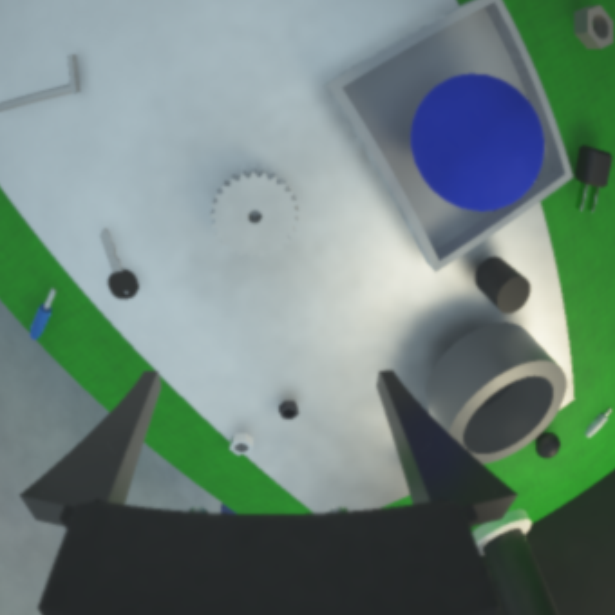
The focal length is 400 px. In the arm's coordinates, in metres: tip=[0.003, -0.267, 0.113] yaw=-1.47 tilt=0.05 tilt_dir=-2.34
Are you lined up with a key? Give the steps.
Key: pixel (118, 275)
Where the gripper would land: (264, 293)
Error right in the picture ≈ -0.087 m
Error up in the picture ≈ 0.015 m
Picture right, in the arm's axes = (cos(yaw), sin(yaw)) = (cos(-1.47), sin(-1.47)) = (0.101, -0.995)
Picture up, in the arm's axes = (-sin(yaw), cos(yaw)) = (0.995, 0.101)
Move = error right * picture right + error up * picture up = -0.087 * (0.101, -0.995) + 0.015 * (0.995, 0.101) = (0.006, 0.088) m
New position = tip + move = (0.003, -0.267) + (0.006, 0.088) = (0.009, -0.179) m
Distance to move = sqrt(0.006^2 + 0.088^2) = 0.088 m
Lined up (within 0.02 m)? 0.088 >= 0.02, so no
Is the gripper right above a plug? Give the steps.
Plug: pixel (42, 315)
Where the gripper would land: (264, 293)
Error right in the picture ≈ -0.145 m
Error up in the picture ≈ -0.010 m
Picture right, in the arm's axes = (cos(yaw), sin(yaw)) = (cos(-1.47), sin(-1.47)) = (0.101, -0.995)
Picture up, in the arm's axes = (-sin(yaw), cos(yaw)) = (0.995, 0.101)
Move = error right * picture right + error up * picture up = -0.145 * (0.101, -0.995) + (-0.010) * (0.995, 0.101) = (-0.025, 0.143) m
New position = tip + move = (0.003, -0.267) + (-0.025, 0.143) = (-0.022, -0.124) m
Distance to move = sqrt((-0.025)^2 + 0.143^2) = 0.145 m
Lined up (within 0.02 m)? 0.145 >= 0.02, so no
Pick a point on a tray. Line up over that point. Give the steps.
Tray: pixel (400, 96)
Where the gripper would land: (264, 293)
Error right in the picture ≈ 0.072 m
Error up in the picture ≈ 0.115 m
Picture right, in the arm's axes = (cos(yaw), sin(yaw)) = (cos(-1.47), sin(-1.47)) = (0.101, -0.995)
Picture up, in the arm's axes = (-sin(yaw), cos(yaw)) = (0.995, 0.101)
Move = error right * picture right + error up * picture up = 0.072 * (0.101, -0.995) + 0.115 * (0.995, 0.101) = (0.122, -0.060) m
New position = tip + move = (0.003, -0.267) + (0.122, -0.060) = (0.125, -0.327) m
Distance to move = sqrt(0.122^2 + (-0.060)^2) = 0.136 m
Lined up before the move (within 0.02 m)? 0.136 >= 0.02, so no
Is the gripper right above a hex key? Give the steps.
Hex key: pixel (47, 93)
Where the gripper would land: (264, 293)
Error right in the picture ≈ -0.116 m
Error up in the picture ≈ 0.125 m
Picture right, in the arm's axes = (cos(yaw), sin(yaw)) = (cos(-1.47), sin(-1.47)) = (0.101, -0.995)
Picture up, in the arm's axes = (-sin(yaw), cos(yaw)) = (0.995, 0.101)
Move = error right * picture right + error up * picture up = -0.116 * (0.101, -0.995) + 0.125 * (0.995, 0.101) = (0.113, 0.128) m
New position = tip + move = (0.003, -0.267) + (0.113, 0.128) = (0.116, -0.139) m
Distance to move = sqrt(0.113^2 + 0.128^2) = 0.171 m
Lined up (within 0.02 m)? 0.171 >= 0.02, so no
